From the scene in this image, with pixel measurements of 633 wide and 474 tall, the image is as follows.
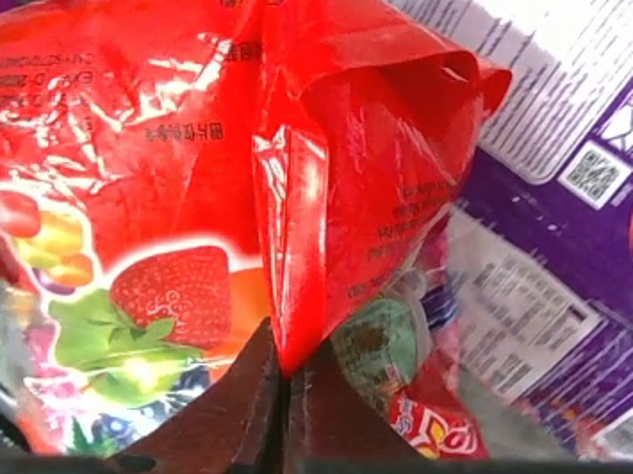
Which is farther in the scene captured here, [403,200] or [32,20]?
[32,20]

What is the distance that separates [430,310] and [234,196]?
67 mm

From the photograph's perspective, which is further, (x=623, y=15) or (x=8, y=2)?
(x=8, y=2)

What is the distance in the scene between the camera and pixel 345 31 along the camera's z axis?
0.113 metres

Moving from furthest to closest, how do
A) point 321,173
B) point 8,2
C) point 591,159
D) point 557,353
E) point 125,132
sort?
point 8,2, point 557,353, point 591,159, point 125,132, point 321,173

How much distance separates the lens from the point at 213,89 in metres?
0.126

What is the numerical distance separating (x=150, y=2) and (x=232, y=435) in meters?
0.085

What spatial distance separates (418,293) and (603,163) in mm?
51

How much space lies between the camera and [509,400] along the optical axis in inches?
7.81

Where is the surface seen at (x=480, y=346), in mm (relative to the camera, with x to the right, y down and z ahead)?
(45, 30, 192)

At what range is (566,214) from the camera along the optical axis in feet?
0.544

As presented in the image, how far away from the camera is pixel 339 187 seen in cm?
10.6

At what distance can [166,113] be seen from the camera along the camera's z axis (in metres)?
0.129

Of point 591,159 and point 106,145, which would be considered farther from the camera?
point 591,159

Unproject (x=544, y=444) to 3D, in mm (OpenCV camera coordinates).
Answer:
(74, 67, 225)

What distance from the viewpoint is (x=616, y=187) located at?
0.159 meters

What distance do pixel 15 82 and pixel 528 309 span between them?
0.427 ft

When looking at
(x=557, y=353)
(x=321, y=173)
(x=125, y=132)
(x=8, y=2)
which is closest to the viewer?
(x=321, y=173)

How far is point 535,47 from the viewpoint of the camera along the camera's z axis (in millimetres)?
159

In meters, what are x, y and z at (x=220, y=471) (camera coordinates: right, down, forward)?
(-0.010, 0.024, 0.071)

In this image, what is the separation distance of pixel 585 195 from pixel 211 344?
0.302 ft

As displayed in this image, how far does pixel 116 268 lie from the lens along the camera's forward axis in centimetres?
14.3

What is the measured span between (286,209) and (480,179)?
0.080 m
